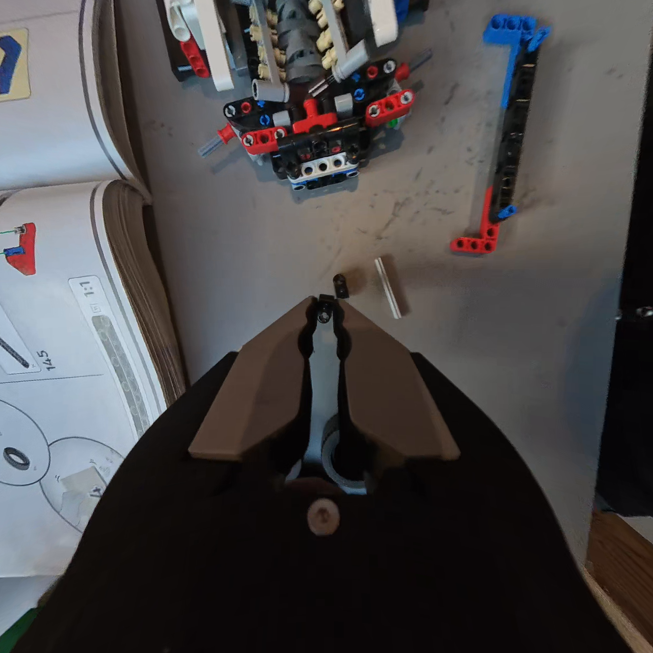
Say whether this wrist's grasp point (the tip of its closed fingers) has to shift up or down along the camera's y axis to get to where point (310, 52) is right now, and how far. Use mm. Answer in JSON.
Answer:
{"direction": "up", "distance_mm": 113}

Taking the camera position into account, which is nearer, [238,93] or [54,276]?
[54,276]

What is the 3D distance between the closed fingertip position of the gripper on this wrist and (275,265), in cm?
4.5

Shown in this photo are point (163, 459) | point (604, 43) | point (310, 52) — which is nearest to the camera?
point (163, 459)

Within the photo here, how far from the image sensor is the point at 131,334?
0.148 m

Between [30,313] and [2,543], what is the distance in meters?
0.193

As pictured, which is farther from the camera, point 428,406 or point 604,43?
point 604,43

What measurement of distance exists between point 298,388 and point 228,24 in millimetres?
188

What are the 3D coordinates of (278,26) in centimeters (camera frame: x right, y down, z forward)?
(-2.2, -13.9, 12.7)

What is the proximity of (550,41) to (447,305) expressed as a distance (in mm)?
151

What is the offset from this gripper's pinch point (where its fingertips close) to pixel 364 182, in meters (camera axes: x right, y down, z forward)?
(0.023, -0.071, 0.012)

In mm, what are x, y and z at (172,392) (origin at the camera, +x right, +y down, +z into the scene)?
(-94, 40, 167)

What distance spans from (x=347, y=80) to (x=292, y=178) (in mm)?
51

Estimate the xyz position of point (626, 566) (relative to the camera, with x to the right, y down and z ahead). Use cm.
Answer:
(62.8, 50.2, 57.3)

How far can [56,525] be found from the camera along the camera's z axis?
0.650ft

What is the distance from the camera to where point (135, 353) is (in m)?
0.152

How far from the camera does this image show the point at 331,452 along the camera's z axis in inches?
6.53

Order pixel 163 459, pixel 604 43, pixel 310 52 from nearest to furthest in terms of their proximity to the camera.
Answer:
pixel 163 459 → pixel 310 52 → pixel 604 43

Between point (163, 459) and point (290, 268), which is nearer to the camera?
point (163, 459)

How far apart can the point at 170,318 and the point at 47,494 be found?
157mm

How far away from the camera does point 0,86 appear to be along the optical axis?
137 mm

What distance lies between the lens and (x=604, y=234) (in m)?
0.162

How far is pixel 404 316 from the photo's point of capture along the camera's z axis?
175 mm

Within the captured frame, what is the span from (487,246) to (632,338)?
111 millimetres

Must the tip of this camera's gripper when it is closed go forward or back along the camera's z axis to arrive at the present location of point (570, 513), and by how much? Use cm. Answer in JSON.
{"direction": "forward", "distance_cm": 3.4}

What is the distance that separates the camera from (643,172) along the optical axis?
6.41 inches

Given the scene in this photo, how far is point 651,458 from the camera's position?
175 millimetres
